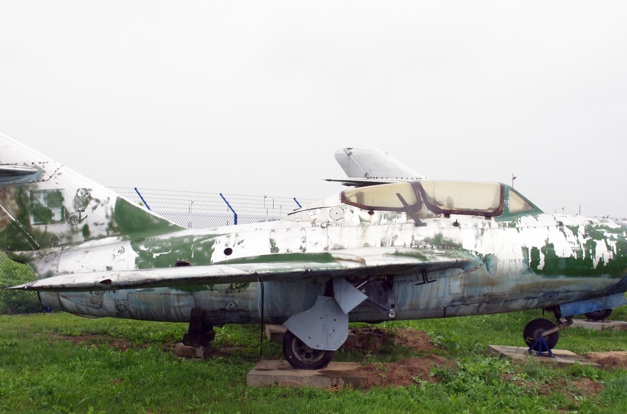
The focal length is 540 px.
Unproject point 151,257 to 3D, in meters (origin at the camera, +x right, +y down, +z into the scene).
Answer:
(-2.32, 0.72, 7.65)

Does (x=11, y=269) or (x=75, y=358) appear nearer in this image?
(x=75, y=358)

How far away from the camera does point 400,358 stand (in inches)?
318

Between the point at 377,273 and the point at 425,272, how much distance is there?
82 cm

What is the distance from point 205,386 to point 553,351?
503cm

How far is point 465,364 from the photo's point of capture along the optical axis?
6.70 m

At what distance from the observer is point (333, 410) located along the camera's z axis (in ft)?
17.9

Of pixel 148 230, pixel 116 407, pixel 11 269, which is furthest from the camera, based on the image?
pixel 11 269

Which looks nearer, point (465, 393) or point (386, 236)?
point (465, 393)

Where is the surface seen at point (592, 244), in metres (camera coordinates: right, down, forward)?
(3.75, 0.51, 7.60)

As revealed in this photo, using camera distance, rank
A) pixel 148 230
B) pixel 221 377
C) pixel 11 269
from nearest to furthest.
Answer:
pixel 221 377 → pixel 148 230 → pixel 11 269

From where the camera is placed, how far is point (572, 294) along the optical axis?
7.60m

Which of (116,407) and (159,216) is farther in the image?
(159,216)

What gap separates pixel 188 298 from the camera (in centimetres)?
760

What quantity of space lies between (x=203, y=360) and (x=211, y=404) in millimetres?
2451

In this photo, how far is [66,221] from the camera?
7.91 m

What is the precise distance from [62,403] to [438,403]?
12.7 ft

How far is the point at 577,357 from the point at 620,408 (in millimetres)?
2219

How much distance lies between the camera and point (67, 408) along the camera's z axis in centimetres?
528

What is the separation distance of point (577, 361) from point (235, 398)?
457 centimetres

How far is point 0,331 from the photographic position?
9331mm

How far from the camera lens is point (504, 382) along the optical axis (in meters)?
6.13

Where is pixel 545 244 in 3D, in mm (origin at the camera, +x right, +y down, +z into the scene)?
(3082, 515, 7478)
